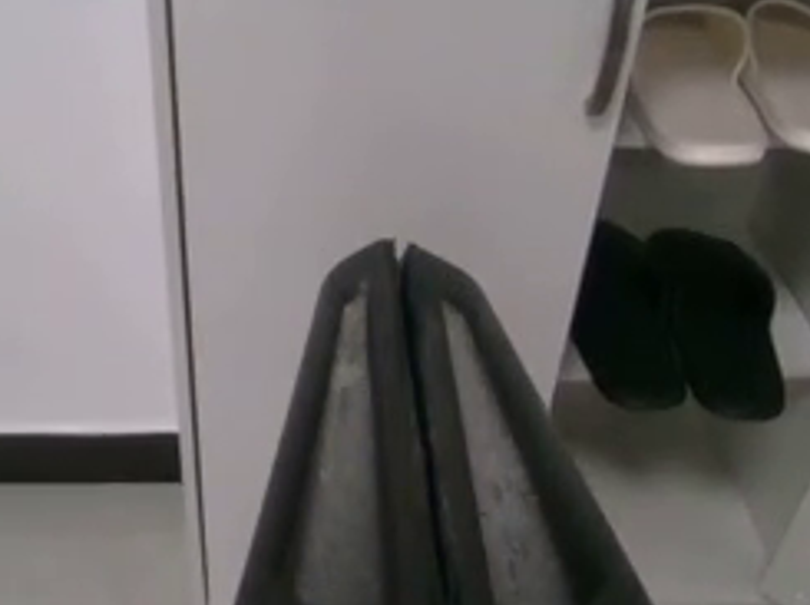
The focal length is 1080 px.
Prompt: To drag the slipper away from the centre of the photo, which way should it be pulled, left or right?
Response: right

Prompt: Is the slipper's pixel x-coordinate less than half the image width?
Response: no

